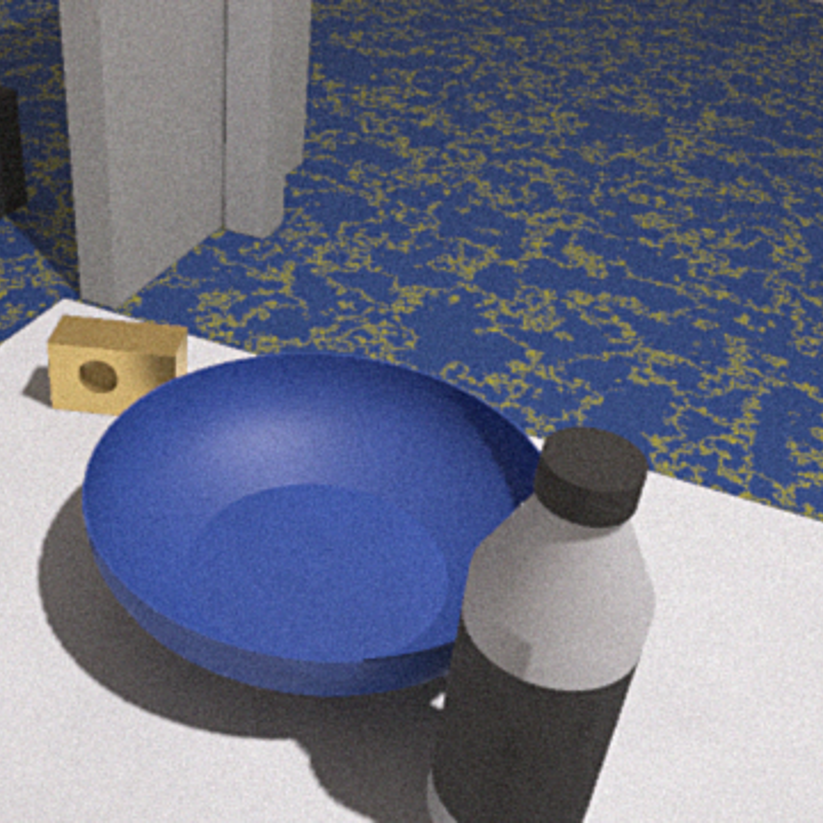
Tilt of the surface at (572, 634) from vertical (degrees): 26
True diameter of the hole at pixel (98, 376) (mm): 21
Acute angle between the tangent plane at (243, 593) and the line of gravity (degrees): 90
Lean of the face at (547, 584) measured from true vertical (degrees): 26
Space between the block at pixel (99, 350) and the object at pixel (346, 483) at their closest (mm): 35
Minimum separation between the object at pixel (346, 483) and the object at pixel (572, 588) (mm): 5
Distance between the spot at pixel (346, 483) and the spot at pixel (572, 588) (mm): 234
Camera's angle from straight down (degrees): 55
